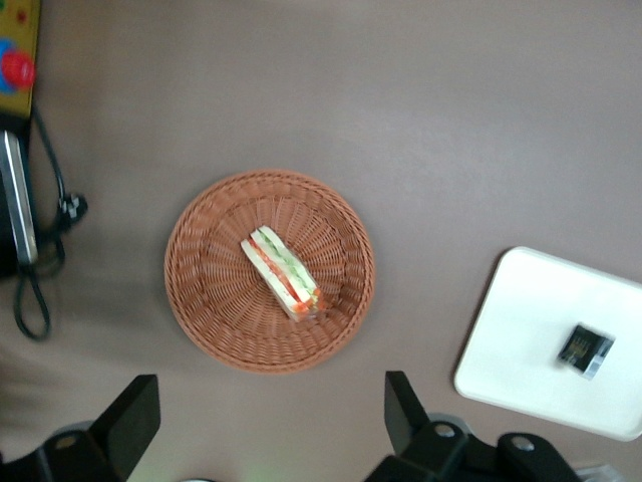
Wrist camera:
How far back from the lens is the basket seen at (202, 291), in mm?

582

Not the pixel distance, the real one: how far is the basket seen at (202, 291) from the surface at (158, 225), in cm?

11.7

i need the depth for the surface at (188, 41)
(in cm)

53.9

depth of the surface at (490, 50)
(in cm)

57.4

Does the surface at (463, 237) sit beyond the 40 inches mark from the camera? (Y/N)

N

